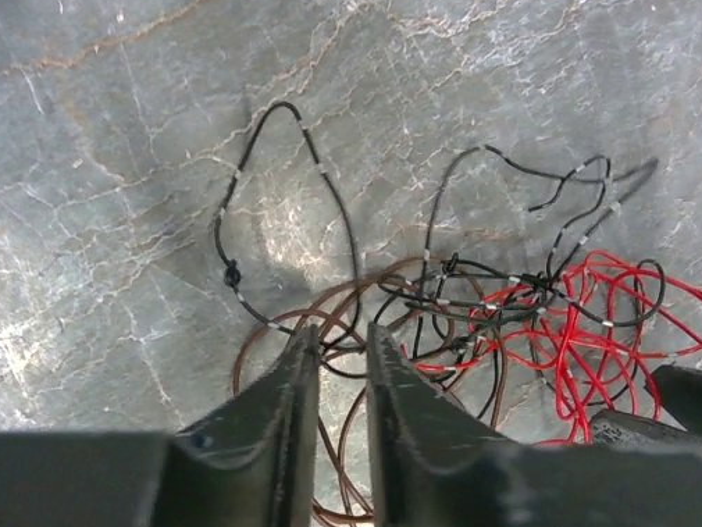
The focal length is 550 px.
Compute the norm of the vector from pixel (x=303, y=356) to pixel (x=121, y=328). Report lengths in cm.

7.1

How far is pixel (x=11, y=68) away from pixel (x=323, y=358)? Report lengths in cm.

12.2

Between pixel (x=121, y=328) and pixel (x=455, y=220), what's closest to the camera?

pixel (x=121, y=328)

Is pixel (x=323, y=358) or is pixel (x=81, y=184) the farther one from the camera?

pixel (x=323, y=358)

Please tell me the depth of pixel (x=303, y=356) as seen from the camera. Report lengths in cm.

11.8

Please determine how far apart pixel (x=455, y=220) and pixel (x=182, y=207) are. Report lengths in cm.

9.2

